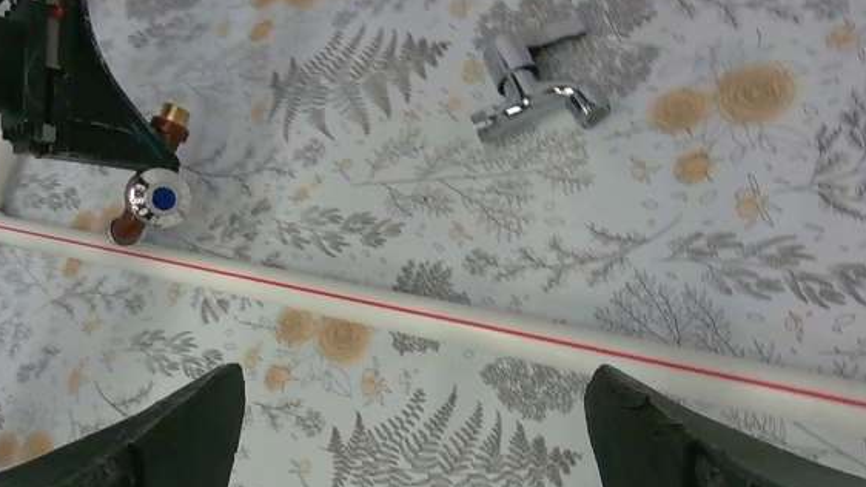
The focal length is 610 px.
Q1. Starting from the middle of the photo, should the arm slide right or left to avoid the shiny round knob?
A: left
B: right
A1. B

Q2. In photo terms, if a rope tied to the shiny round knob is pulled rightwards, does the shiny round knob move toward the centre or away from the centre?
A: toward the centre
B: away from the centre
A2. A

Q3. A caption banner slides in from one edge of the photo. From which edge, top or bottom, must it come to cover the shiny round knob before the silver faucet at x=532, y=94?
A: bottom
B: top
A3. A

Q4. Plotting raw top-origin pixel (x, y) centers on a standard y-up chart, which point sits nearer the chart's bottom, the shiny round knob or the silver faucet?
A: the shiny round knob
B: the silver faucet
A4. B

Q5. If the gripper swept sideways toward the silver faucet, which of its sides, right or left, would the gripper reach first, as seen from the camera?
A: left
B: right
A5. A

